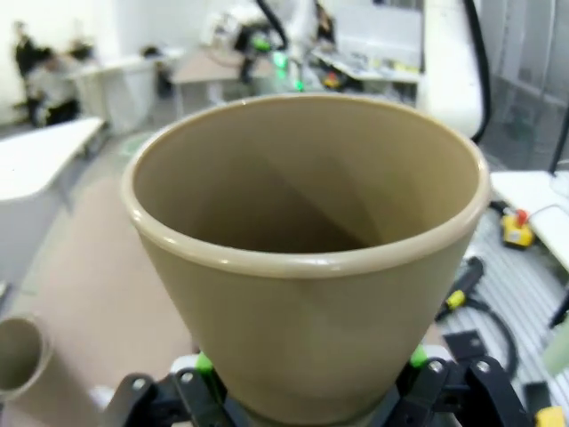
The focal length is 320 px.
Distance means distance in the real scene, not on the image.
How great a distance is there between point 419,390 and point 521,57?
11.871ft

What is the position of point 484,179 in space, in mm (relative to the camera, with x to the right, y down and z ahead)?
(43, -9, 61)

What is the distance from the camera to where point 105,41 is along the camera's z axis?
2618 millimetres

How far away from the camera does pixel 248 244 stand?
129 mm

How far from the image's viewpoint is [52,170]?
2.615 ft

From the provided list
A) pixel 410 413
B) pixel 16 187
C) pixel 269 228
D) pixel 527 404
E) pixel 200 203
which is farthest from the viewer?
pixel 16 187

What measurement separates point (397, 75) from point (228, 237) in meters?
2.134

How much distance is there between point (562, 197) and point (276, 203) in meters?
1.167

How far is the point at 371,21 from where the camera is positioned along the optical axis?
1793mm

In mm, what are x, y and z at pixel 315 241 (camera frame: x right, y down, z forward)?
(13, 9, 137)

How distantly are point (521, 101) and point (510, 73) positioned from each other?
1.047 ft

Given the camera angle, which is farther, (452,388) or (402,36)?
(402,36)

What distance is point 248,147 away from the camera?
0.109m

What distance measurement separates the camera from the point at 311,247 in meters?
0.139

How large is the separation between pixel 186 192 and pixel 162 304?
1.239ft

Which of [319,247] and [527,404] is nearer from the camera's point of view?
[319,247]

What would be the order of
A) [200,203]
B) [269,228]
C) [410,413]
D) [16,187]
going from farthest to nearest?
1. [16,187]
2. [269,228]
3. [200,203]
4. [410,413]

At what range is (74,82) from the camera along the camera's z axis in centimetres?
256.3

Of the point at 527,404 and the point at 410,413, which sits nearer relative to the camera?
the point at 410,413

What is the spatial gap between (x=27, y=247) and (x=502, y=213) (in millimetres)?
2504

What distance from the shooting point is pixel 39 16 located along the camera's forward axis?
2414mm

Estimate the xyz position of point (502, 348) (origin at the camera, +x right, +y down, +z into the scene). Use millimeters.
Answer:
(423, 249, 494)

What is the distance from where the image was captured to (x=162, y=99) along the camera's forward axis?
4.257m
